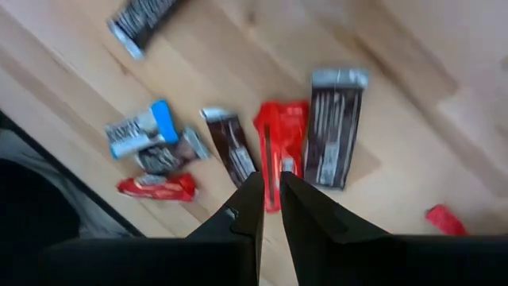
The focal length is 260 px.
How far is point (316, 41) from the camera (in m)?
0.15
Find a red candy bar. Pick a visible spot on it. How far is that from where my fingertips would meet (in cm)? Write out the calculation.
Where the fingertips would meet: at (277, 185), depth ≈ 10.9 cm
Red candy bar: at (154, 187), depth ≈ 23.3 cm
Ahead = object depth - fingertip depth = 23.3 - 10.9 = 12.4 cm
Right of the fingertips ≈ -9.8 cm
Down from the fingertips ≈ 2.3 cm
Distance = √(ahead² + right² + down²) = √(12.4² + (-9.8)² + 2.3²) = 16.0 cm
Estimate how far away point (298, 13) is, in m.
0.14
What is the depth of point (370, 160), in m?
0.17
